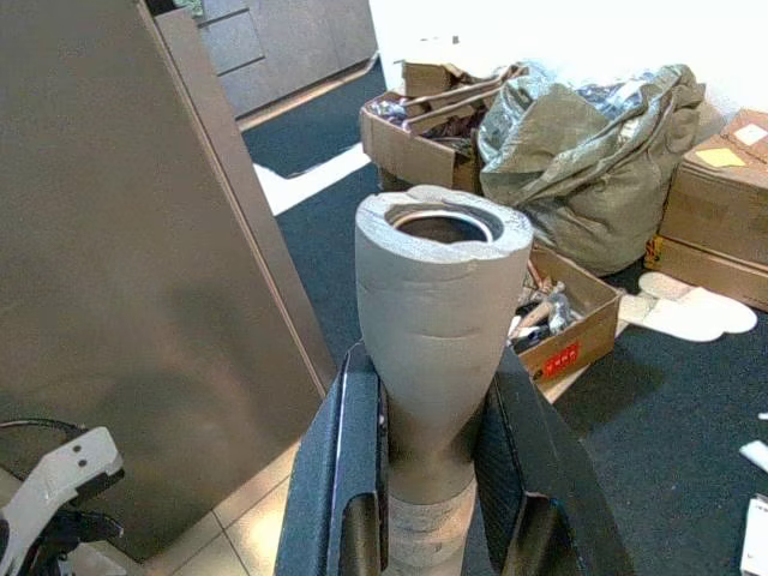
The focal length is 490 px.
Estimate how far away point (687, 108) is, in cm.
119.8
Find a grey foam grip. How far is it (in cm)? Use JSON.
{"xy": [436, 300], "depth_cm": 6.7}
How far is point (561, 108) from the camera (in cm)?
115.0
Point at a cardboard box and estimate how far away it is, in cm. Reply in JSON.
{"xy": [729, 276], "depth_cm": 114.7}
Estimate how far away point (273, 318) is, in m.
0.915
